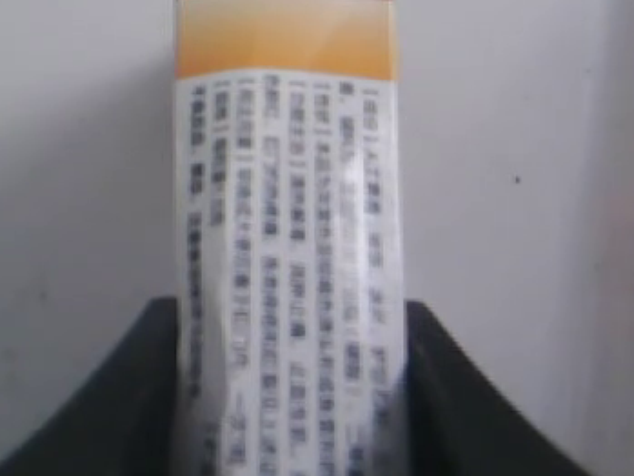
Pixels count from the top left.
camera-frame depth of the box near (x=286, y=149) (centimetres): 9.7
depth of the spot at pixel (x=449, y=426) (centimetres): 8.8
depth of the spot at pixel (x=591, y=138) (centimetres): 17.7
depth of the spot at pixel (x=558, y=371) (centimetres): 16.5
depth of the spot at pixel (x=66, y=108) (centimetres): 17.9
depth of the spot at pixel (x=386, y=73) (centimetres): 10.2
